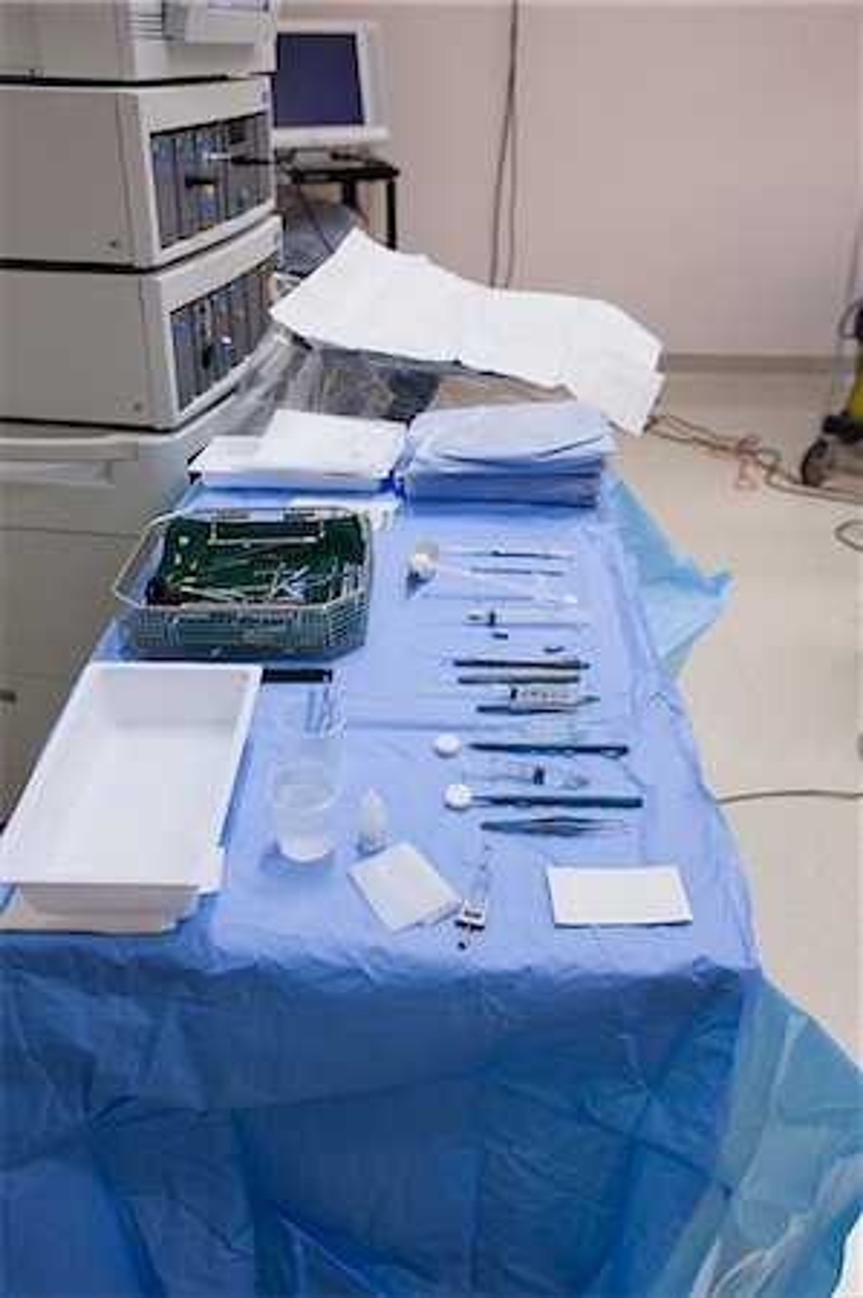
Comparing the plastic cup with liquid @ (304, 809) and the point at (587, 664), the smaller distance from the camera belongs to the plastic cup with liquid @ (304, 809).
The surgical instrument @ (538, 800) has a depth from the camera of 1.25 m.
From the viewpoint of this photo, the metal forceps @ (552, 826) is 1.22 m away.
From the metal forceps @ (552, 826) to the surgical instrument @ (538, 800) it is 0.03 m.
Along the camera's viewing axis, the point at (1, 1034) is 1.14 m out.
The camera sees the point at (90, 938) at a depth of 1.12 m.
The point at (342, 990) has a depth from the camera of 1.12 m.
